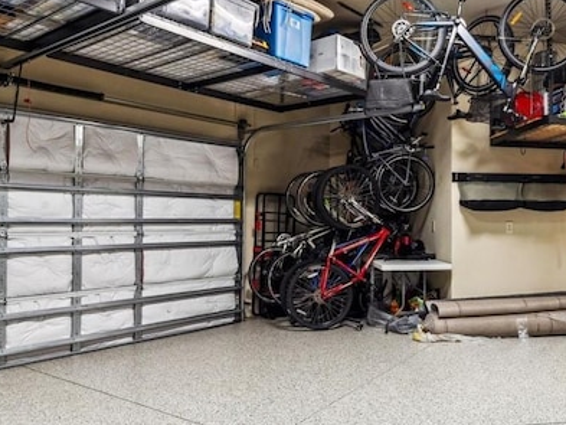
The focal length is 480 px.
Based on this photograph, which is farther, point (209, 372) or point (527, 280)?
point (527, 280)

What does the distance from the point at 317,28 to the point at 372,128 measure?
1.23 meters

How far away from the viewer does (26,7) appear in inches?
122

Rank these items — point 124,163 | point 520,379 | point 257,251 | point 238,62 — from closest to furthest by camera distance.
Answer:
1. point 520,379
2. point 238,62
3. point 124,163
4. point 257,251

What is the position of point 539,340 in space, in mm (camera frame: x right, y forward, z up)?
(2468, 4280, -1237)

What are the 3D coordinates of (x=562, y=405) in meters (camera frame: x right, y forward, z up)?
(1.70, 2.68, -1.18)

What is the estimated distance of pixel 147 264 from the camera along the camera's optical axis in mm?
4783

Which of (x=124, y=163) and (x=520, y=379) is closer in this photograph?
(x=520, y=379)

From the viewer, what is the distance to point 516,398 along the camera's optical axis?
2837 mm

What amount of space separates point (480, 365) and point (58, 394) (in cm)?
299

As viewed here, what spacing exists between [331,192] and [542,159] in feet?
7.94

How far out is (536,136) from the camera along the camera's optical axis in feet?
15.1

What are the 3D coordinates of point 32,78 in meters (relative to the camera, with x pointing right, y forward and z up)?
(-1.97, 4.20, 1.07)

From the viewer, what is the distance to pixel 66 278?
430 centimetres

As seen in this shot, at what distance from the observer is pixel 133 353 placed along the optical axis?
4.28m

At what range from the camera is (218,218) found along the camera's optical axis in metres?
5.36

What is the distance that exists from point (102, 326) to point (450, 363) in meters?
3.02

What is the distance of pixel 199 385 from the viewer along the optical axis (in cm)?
337

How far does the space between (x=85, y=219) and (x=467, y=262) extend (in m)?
3.75

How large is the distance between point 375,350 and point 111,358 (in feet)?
7.24

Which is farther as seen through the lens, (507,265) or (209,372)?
(507,265)

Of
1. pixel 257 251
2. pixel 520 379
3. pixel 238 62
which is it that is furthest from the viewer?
pixel 257 251

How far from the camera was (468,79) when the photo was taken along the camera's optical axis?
462 cm
